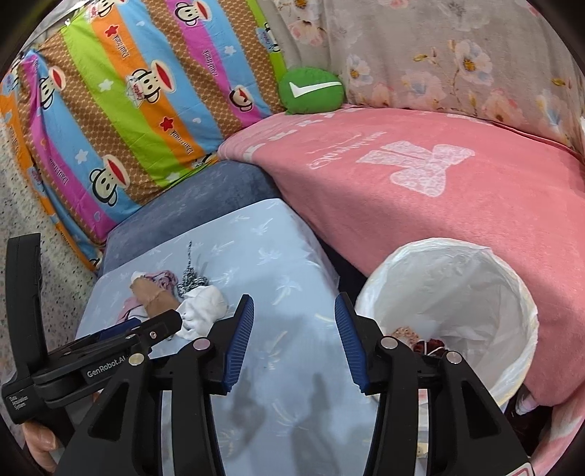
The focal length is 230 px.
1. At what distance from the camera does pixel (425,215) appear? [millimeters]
Around 305 millimeters.
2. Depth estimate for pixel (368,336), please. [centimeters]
Depth: 8.5 centimeters.
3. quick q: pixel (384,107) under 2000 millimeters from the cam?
yep
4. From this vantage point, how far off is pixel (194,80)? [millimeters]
Maybe 732 millimeters.
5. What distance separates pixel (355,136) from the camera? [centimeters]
Looks like 60.1 centimeters.
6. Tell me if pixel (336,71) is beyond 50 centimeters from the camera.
yep
